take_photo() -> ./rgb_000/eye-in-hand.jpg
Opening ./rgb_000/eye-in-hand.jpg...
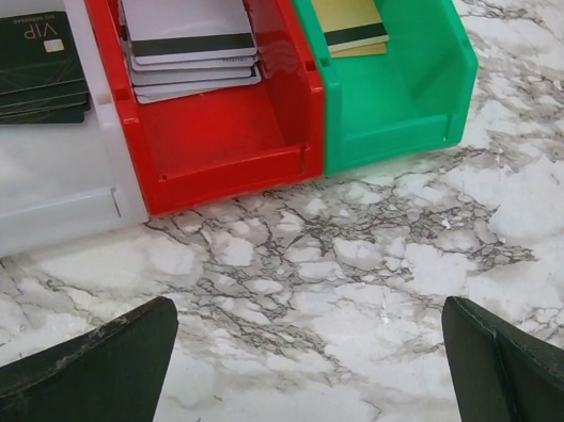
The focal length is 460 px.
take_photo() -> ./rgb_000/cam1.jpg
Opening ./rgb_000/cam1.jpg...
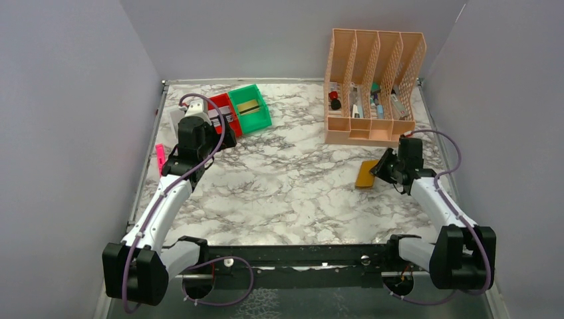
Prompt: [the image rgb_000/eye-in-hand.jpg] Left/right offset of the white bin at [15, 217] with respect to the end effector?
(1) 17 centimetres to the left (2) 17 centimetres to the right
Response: 1

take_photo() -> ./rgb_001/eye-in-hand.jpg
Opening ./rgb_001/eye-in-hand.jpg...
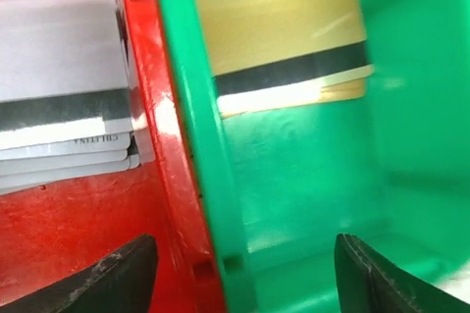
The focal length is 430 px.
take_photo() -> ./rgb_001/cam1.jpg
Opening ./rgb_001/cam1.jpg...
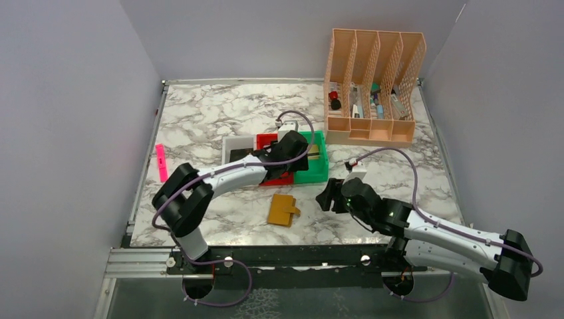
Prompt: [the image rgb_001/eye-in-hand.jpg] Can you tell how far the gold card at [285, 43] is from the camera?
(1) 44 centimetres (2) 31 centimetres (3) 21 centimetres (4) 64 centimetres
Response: 3

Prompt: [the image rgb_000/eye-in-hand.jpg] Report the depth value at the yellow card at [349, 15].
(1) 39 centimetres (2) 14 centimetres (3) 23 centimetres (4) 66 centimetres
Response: 1

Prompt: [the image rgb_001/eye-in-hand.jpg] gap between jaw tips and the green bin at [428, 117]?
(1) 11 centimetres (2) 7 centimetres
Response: 1

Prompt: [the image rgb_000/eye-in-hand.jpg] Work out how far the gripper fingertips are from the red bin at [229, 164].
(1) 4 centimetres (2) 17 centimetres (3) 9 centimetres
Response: 2

